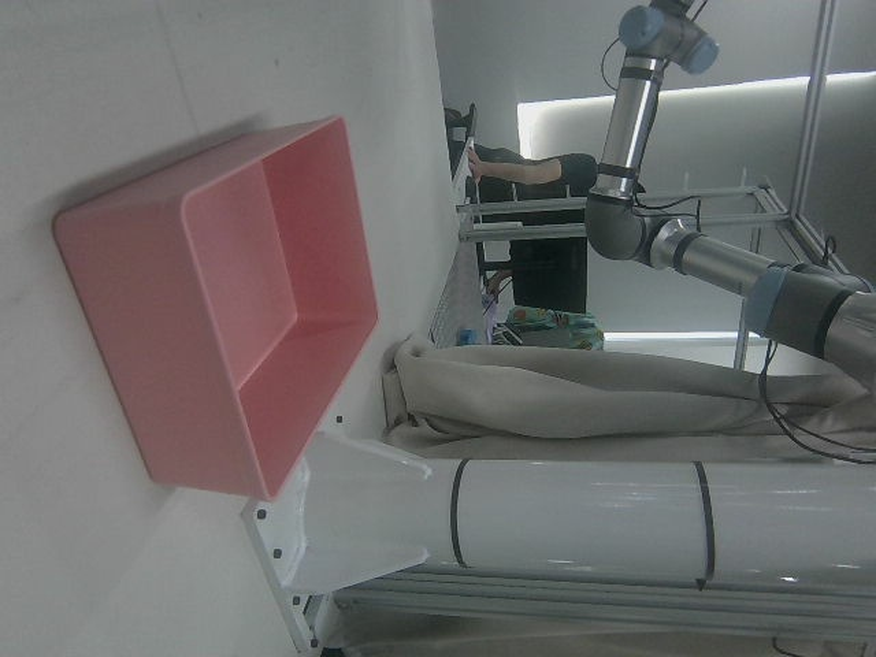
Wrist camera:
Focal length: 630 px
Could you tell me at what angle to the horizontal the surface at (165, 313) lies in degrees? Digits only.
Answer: 86
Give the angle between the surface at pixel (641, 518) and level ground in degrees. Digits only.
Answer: 88
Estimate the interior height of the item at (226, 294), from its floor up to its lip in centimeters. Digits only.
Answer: 9.7
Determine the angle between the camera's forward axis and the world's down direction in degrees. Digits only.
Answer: 78
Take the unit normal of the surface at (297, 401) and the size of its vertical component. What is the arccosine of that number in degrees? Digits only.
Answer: 90
